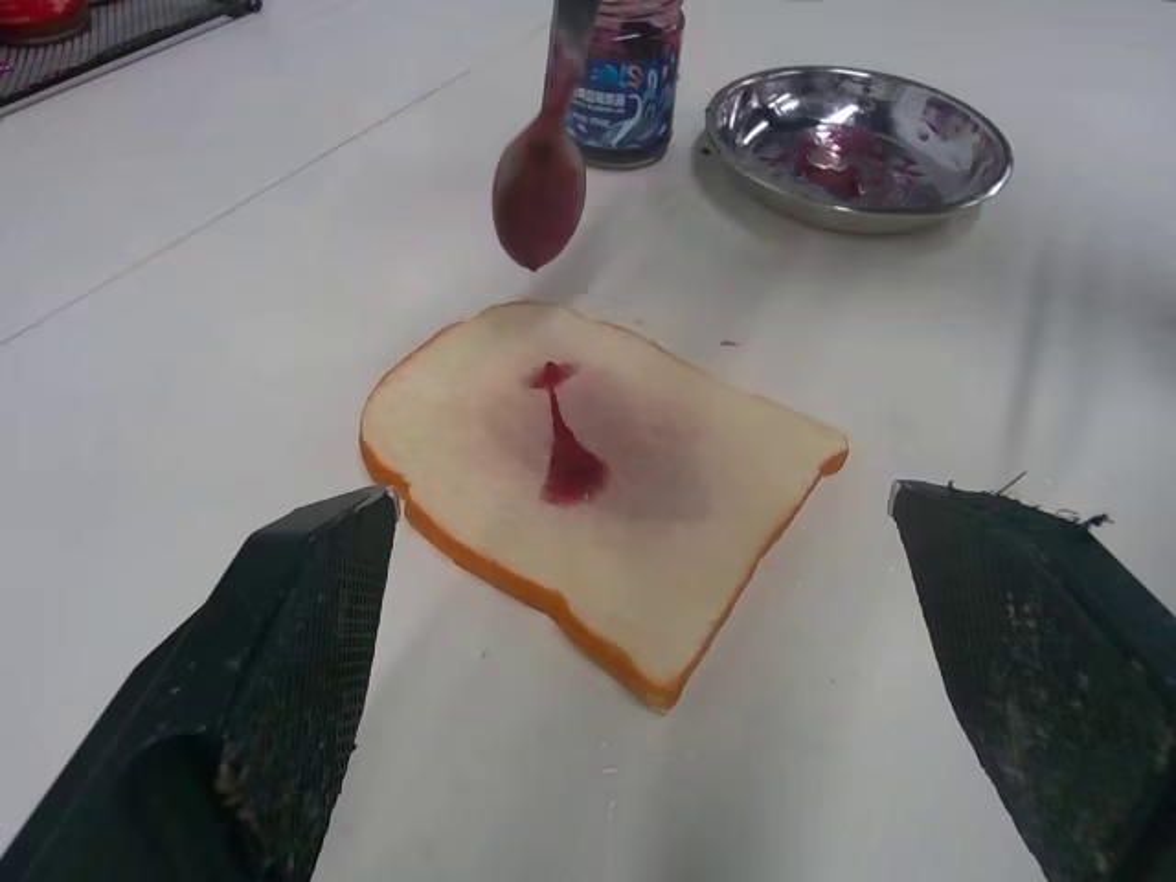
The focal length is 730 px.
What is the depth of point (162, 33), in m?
0.428
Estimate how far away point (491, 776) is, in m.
0.171
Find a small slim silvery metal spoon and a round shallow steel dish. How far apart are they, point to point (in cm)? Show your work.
Small slim silvery metal spoon: at (544, 179), depth ≈ 20.2 cm
Round shallow steel dish: at (857, 144), depth ≈ 36.9 cm
Difference in the image plane ≈ 17.0 cm
Depth difference = 36.9 - 20.2 = 16.7 cm
Straight-line distance = √(difference in the image plane² + depth difference²) = √(17.0² + 16.7²) = 23.8 cm
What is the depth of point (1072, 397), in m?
0.265
